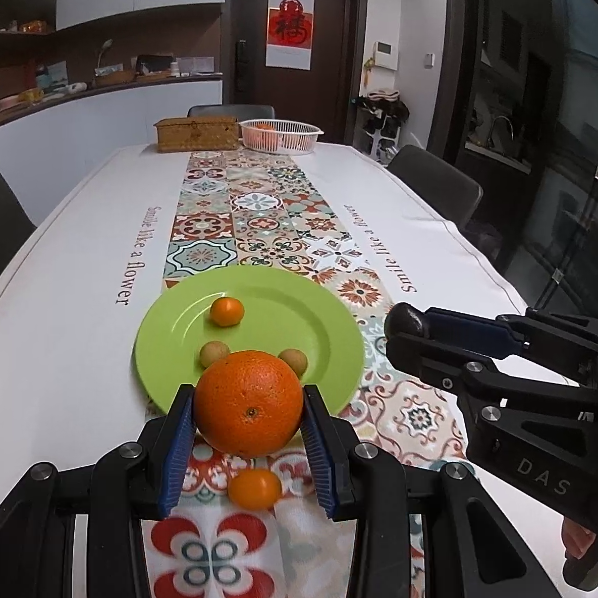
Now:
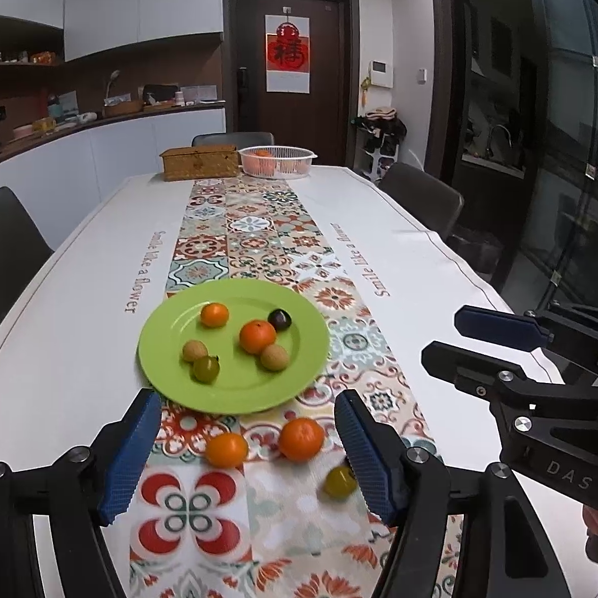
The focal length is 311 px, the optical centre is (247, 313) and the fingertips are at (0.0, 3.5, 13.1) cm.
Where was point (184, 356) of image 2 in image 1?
[202, 359]
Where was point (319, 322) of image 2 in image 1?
[350, 322]
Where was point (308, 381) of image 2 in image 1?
[348, 396]
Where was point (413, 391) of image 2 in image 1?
[449, 405]
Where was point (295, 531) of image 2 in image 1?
[335, 575]
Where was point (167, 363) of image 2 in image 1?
[170, 368]
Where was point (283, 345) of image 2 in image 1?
[304, 349]
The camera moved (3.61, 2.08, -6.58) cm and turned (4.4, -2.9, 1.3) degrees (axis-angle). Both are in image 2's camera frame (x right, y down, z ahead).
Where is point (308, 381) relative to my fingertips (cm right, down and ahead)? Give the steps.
Match in image 1: (348, 396)
Lens distortion: small
With the camera's turn undone = (348, 396) rotated by (-4.4, 2.9, -1.3) degrees = (371, 421)
Parallax in x = 371 - 308 = 63 px
Pixels from centre = 371 - 247 = 124 px
Depth = (focal length × move right - pixels from centre × move ahead) / parallax = (311 × 3.61 - 124 × (-6.58)) / 63 = (1122.71 - (-815.92)) / 63 = 1938.63 / 63 = 30.8 cm
Right of the camera ≈ 6.2 cm
Down from the camera ≈ 6.9 cm
From the fingertips = (right, down, depth) - fingertips = (6.2, 6.9, 30.8) - (0.0, 3.5, 13.1) = (6.2, 3.4, 17.7) cm
Is that point where the fingertips would close? no
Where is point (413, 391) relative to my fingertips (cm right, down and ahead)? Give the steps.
Match in image 1: (449, 405)
Lens distortion: too large to triangulate
Depth by eye ≈ 30.4 cm
Right of the camera ≈ 18.5 cm
Down from the camera ≈ 8.7 cm
From the fingertips = (right, down, depth) - fingertips = (18.5, 8.7, 30.4) - (0.0, 3.5, 13.1) = (18.5, 5.2, 17.3) cm
Is that point where the fingertips would close? no
